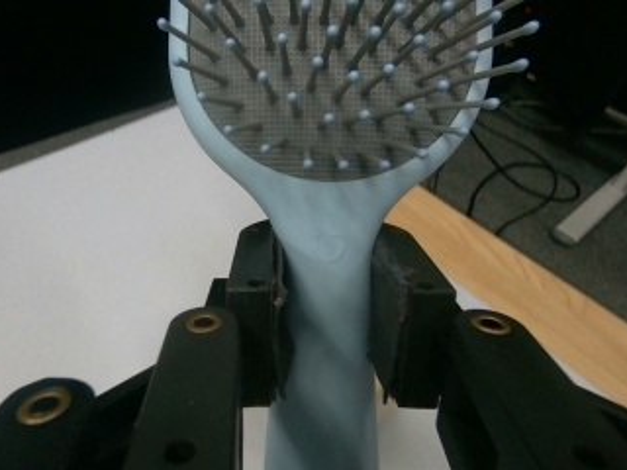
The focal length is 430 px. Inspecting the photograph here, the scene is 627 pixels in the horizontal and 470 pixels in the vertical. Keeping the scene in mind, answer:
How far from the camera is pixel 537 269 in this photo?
0.414 metres

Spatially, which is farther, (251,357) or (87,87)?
(87,87)

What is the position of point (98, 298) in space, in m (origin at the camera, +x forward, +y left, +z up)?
(0.312, 0.163, -0.049)

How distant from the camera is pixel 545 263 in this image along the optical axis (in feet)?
4.188

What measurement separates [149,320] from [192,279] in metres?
0.047

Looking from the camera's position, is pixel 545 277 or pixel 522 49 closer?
pixel 545 277

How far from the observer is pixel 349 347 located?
92 millimetres

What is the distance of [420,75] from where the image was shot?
0.088 metres

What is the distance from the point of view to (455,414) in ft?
0.241

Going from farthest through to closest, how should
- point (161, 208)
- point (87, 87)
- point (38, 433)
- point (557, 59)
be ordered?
point (557, 59)
point (87, 87)
point (161, 208)
point (38, 433)

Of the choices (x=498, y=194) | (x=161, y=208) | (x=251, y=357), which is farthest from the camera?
(x=498, y=194)

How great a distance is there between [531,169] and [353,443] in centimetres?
168.1

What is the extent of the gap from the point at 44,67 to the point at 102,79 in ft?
0.410

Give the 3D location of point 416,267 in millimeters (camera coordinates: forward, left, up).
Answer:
(83, -19, -6)

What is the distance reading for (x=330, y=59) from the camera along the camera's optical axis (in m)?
0.086

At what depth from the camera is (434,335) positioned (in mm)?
77

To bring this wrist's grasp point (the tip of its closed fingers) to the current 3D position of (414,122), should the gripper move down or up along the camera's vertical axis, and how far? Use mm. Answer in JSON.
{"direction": "up", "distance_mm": 30}

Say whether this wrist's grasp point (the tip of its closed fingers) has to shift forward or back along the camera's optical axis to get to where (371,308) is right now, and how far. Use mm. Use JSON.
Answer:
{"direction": "back", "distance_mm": 19}

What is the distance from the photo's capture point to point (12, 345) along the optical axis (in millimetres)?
279

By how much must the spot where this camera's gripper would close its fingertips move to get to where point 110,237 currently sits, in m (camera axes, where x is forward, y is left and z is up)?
(0.239, 0.174, 0.004)

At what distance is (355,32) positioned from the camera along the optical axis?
8.6 cm

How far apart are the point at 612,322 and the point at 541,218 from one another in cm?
112.5

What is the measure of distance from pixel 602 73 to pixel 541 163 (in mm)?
326

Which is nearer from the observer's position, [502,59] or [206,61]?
[206,61]

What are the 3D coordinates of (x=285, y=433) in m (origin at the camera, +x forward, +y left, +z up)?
(0.094, 0.006, -0.044)

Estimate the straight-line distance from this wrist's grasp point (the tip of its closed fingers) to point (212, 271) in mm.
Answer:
245
